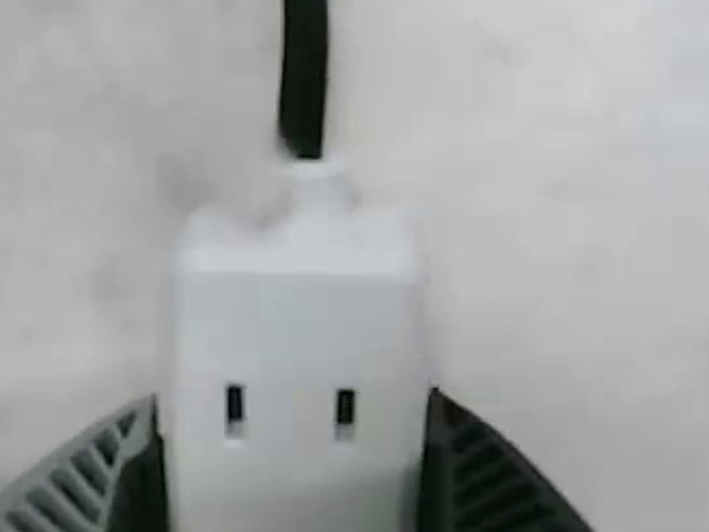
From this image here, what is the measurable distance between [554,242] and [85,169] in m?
0.055

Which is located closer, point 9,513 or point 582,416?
point 9,513

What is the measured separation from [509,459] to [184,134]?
5.1 centimetres

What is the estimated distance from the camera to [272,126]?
10.9cm

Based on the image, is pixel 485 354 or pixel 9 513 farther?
pixel 485 354

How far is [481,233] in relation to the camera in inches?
4.56

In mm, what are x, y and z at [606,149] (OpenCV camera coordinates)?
(28, -13, 112)

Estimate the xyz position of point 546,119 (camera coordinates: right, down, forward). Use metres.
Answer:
(0.021, -0.016, 0.111)

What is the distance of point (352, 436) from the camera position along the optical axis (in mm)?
102

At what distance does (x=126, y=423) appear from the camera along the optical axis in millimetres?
115

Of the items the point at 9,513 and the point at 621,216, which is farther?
the point at 621,216

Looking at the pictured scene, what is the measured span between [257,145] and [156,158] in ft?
0.039

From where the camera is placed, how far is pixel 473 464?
0.107 metres

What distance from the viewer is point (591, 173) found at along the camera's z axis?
0.114m

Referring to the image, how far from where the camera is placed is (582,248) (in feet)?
0.385

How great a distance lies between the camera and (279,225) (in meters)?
0.099

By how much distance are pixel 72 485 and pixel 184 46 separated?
0.160 ft

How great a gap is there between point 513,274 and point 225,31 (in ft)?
0.146

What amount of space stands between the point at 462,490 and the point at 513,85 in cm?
4.4

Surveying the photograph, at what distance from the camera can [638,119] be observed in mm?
111

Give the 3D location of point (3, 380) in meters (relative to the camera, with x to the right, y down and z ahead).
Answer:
(-0.044, 0.015, 0.120)
